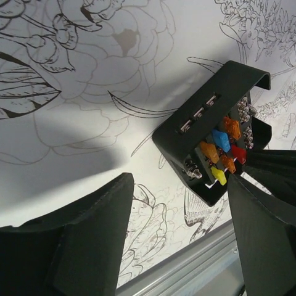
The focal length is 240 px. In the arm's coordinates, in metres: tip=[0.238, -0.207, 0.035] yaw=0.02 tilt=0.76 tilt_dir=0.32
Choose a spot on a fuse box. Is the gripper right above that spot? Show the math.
Fuse box: at (188, 126)
Going straight down, the gripper lands at: (143, 153)
Gap right in the picture ≈ 0.026 m
Gap up in the picture ≈ 0.019 m
Picture right, in the arm's axes = (cos(yaw), sin(yaw)) = (cos(0.02), sin(0.02)) = (1.000, 0.020)
Picture up, in the arm's axes = (-sin(yaw), cos(yaw)) = (-0.020, 1.000)
Move = gap right · picture right + gap up · picture up = 0.026 · (1.000, 0.020) + 0.019 · (-0.020, 1.000) = (0.026, 0.020) m
Target = tip + move = (0.238, -0.207) + (0.026, 0.020) = (0.264, -0.187) m
Distance to move = √(0.026² + 0.020²) = 0.033 m
Lined up (within 0.02 m)? 0.033 ≥ 0.02, so no
